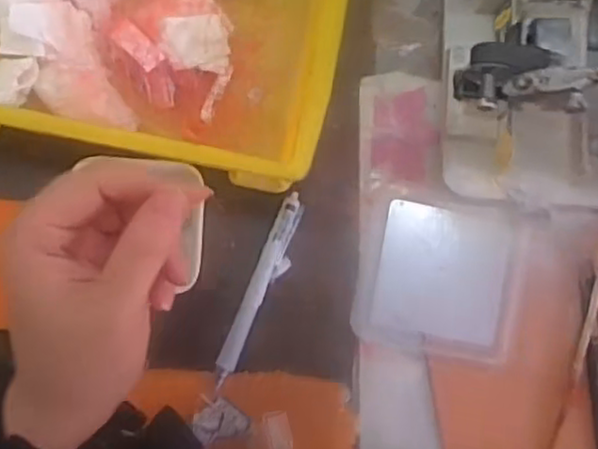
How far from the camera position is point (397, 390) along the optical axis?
451 mm

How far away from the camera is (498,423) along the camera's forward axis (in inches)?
17.86

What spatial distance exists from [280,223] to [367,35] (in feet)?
0.493

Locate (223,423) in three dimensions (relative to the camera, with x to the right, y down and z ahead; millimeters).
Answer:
(-47, 124, 426)

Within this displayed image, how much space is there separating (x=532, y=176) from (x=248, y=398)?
0.770 ft

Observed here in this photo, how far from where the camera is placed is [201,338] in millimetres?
438

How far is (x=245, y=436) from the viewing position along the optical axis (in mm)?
426

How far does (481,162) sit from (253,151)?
14.8 cm

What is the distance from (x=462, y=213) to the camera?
46.5 centimetres

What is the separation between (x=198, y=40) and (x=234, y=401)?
230 mm

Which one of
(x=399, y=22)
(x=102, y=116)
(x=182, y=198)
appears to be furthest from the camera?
(x=399, y=22)

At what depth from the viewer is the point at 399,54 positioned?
0.481 m

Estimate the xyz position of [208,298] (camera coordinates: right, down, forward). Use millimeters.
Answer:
(-59, 48, 445)

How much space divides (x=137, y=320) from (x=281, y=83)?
22.8 cm

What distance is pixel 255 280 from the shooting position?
44.3cm

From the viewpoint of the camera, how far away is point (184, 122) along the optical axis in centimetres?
43.6

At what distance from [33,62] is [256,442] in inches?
10.78

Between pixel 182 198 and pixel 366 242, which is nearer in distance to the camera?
pixel 182 198

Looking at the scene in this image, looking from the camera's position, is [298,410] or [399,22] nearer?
[298,410]

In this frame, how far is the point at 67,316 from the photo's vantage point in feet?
0.921

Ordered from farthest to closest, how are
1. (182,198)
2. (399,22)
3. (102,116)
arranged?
(399,22) > (102,116) > (182,198)

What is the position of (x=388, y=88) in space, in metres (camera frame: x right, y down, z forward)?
(0.062, -0.094, 0.476)
